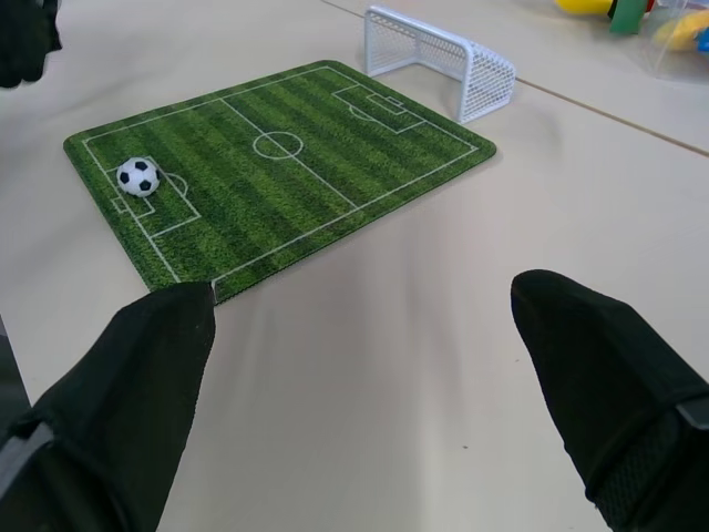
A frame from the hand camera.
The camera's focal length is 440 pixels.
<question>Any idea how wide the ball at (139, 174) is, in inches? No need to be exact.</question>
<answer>1 in.</answer>
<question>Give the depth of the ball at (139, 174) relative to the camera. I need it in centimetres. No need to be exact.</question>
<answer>25 cm.</answer>
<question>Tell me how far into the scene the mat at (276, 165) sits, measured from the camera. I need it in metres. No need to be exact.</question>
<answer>0.28 m.</answer>
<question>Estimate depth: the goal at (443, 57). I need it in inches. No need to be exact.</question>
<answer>15 in.</answer>
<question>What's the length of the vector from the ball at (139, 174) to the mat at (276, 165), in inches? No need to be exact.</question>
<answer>3 in.</answer>
